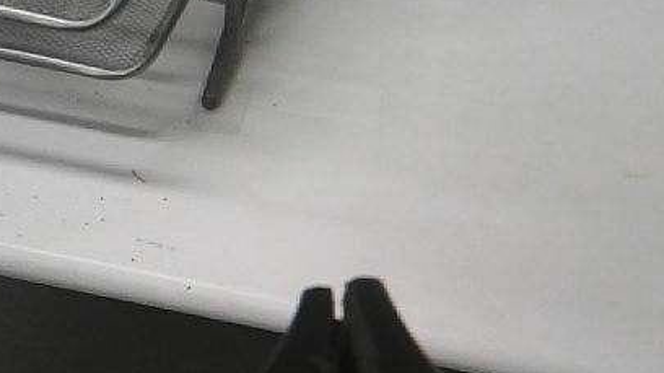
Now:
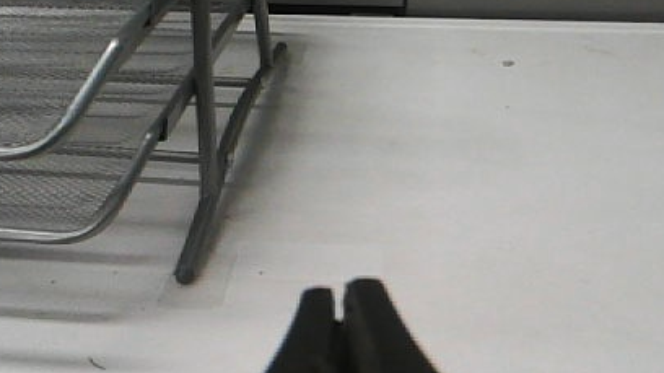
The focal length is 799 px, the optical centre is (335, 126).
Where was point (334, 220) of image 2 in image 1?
[341, 56]
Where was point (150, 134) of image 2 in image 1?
out of view
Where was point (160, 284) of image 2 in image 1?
[188, 106]
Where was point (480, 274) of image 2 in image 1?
[460, 126]
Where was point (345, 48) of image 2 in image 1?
out of view
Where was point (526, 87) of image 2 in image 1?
out of view
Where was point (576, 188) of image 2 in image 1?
[561, 44]
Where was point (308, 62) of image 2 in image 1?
out of view
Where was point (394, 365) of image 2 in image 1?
on the gripper
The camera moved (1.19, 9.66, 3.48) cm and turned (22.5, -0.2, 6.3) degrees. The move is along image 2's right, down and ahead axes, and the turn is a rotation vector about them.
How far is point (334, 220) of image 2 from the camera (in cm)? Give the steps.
Match in image 1: (341, 56)
Lens distortion: small
Without the rotation = (341, 56) rotated by (-22.5, 0.2, -6.3) degrees = (354, 377)
Disparity in y = 377 - 220 = 157 px
Pixels from centre = 377 - 126 = 251 px
Depth = (focal length × move down - pixels from centre × move ahead) / disparity = (799 × 9.66 - 251 × 3.48) / 157 = (7718.34 - 873.48) / 157 = 6844.86 / 157 = 43.6 cm
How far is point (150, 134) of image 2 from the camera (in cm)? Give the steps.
Match in image 1: out of view, so can't triangulate
Depth by eye ≈ 37.6 cm
